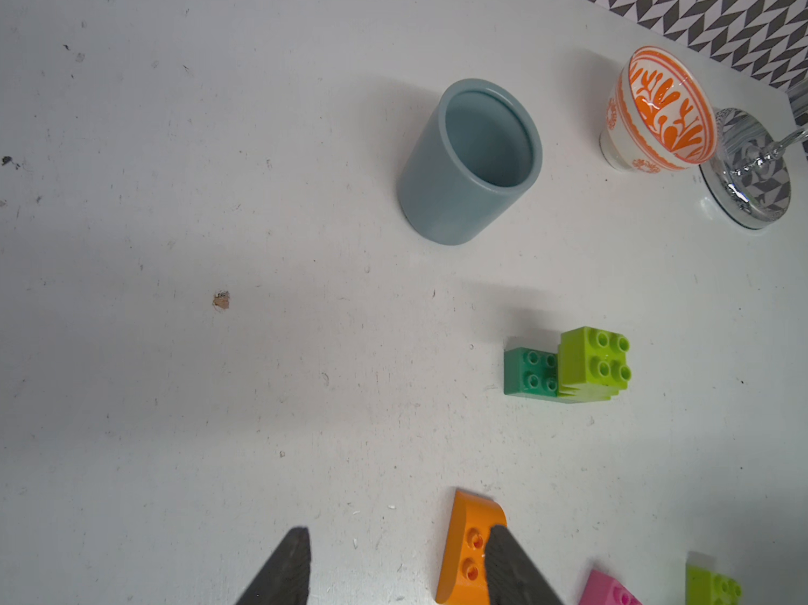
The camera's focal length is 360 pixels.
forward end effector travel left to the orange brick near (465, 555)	0.080 meters
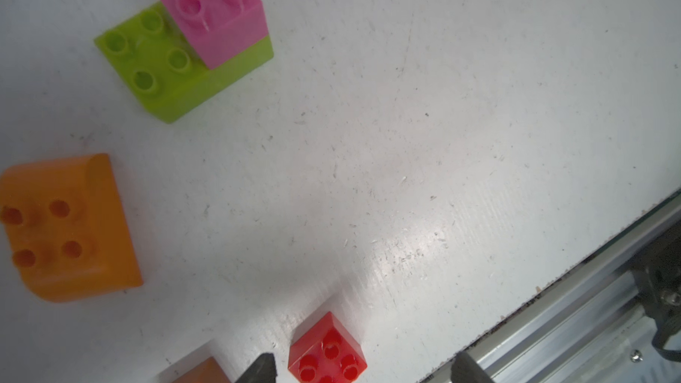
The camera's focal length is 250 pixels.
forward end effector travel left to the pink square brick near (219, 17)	0.059 meters
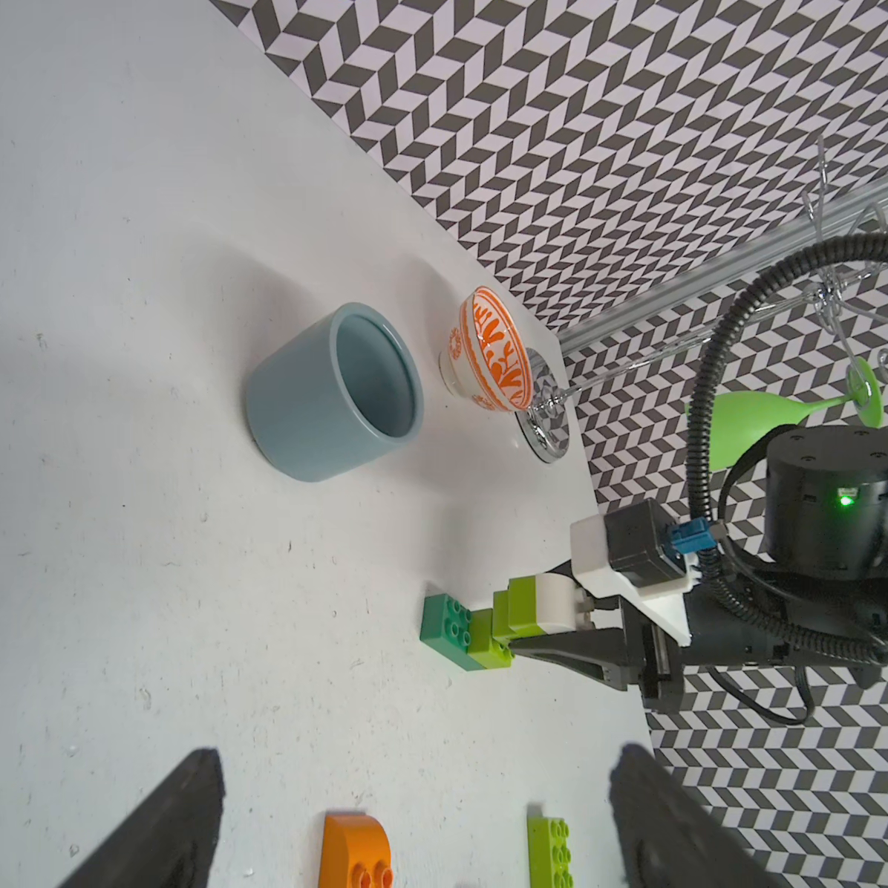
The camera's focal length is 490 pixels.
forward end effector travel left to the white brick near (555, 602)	0.191 meters
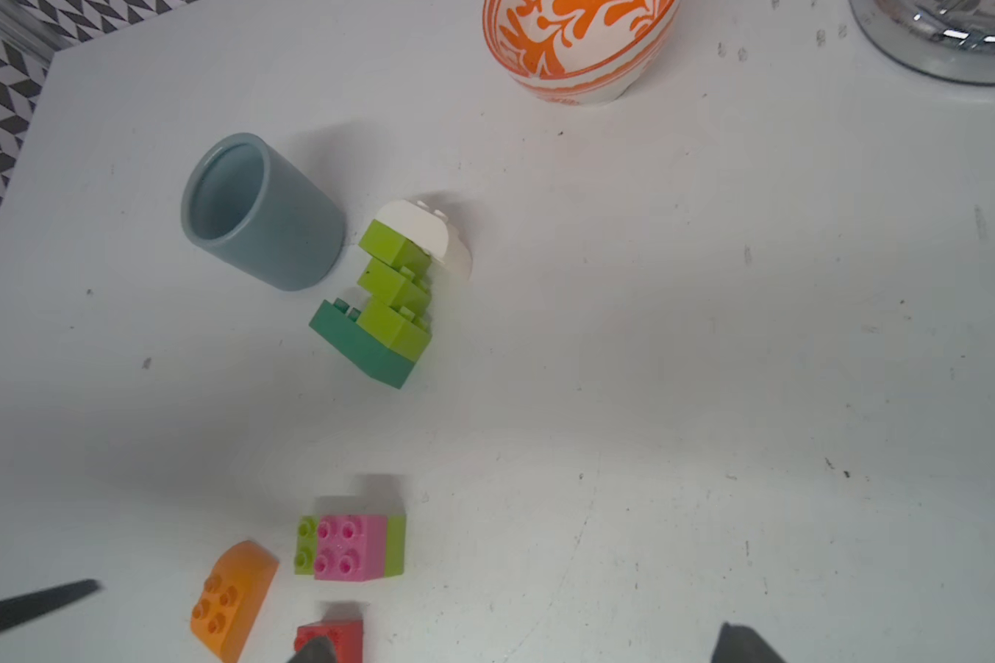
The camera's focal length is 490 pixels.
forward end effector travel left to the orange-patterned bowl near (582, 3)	0.313 meters
